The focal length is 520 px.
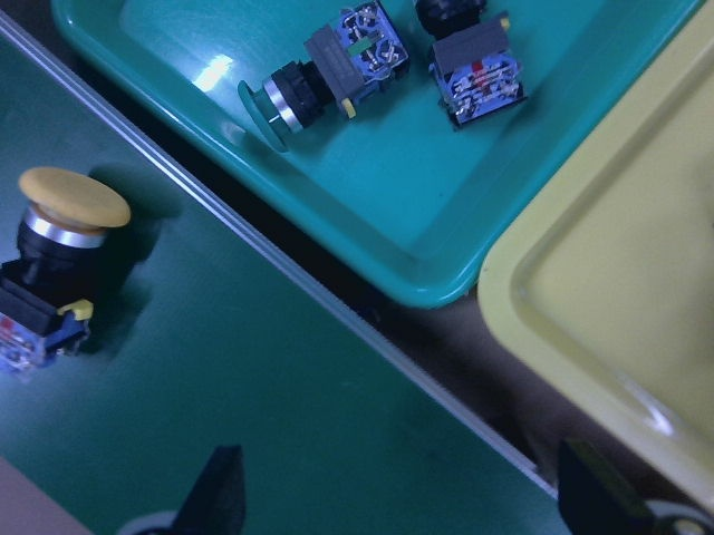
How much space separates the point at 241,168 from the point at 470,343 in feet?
0.483

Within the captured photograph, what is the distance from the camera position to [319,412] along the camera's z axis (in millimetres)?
213

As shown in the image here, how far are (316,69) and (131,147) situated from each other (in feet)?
0.293

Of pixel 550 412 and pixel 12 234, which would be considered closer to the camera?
pixel 12 234

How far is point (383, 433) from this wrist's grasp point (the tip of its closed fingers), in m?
0.052

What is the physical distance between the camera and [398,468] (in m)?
0.212

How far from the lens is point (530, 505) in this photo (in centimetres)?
20.7

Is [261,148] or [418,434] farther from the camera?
[261,148]

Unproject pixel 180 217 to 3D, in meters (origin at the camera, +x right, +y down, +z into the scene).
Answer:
(-0.073, -0.020, 0.210)

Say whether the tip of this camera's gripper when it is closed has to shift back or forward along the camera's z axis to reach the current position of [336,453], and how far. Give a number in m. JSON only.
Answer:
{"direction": "forward", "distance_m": 0.054}

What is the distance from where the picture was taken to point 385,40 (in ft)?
0.774

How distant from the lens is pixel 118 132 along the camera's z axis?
8.25 inches

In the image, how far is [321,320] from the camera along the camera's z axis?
209mm

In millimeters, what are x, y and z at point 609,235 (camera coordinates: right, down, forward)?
(125, -16, 260)

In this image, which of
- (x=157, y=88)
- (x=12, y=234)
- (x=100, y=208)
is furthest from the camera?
(x=157, y=88)

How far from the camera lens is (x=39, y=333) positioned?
0.191m

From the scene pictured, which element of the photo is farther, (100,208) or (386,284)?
(386,284)

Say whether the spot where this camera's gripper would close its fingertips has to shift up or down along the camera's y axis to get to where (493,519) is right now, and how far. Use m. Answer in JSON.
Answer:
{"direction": "down", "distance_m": 0.045}

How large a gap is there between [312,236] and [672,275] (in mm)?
180

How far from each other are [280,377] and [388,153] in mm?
126

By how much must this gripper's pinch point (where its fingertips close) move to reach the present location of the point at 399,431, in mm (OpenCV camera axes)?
(5, 9, 50)

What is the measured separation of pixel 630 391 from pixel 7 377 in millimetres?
294

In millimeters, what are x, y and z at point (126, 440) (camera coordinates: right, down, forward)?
(-100, 75, 223)

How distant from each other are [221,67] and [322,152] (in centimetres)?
6.9

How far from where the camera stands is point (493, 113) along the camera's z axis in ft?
0.772

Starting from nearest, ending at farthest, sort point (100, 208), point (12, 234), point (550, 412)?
point (100, 208)
point (12, 234)
point (550, 412)

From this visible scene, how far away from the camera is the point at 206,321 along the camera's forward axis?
0.214 m
